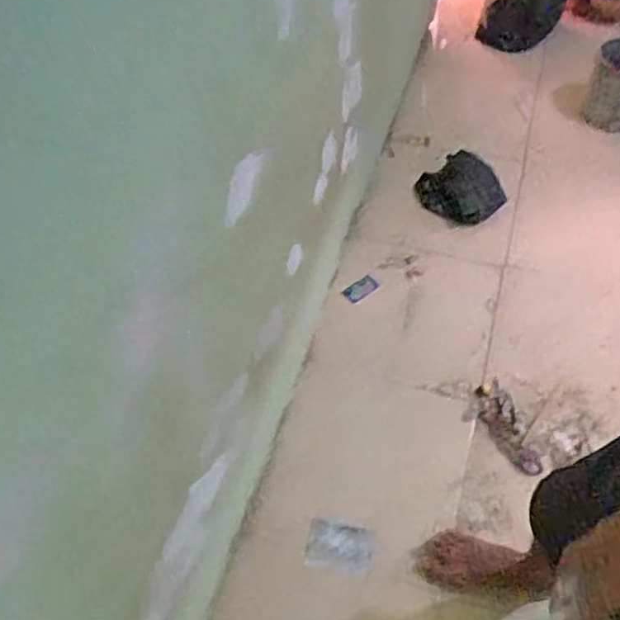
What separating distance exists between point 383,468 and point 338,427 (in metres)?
0.13

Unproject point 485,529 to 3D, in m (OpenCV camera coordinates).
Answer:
(0.328, 0.412, 1.212)

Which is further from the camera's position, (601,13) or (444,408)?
(601,13)

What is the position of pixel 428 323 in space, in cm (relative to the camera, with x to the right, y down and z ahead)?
(28.5, 3.2, 155.0)

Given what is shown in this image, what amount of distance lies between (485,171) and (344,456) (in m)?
1.01

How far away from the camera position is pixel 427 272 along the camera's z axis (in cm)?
165.6

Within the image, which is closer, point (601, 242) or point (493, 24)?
point (601, 242)

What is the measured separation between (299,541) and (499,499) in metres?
0.39

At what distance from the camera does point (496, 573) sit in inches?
45.81

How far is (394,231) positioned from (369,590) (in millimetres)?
938

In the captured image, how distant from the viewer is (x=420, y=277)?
164.3cm

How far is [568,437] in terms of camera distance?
1.34m

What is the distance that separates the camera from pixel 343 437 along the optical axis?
4.373ft

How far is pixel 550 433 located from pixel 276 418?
57.0cm

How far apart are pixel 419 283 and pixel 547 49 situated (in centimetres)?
115.3

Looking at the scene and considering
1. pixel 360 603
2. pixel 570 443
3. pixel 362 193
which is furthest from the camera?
pixel 362 193

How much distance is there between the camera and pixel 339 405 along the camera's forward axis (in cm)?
138.2

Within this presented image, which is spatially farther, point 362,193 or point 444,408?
point 362,193

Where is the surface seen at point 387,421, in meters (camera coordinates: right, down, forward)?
(0.164, 0.235, 1.361)

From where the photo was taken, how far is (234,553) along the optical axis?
1.20 meters

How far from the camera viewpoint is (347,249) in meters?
1.68

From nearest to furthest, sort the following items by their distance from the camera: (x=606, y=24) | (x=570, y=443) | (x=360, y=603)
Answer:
1. (x=360, y=603)
2. (x=570, y=443)
3. (x=606, y=24)

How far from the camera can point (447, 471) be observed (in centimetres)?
128.4
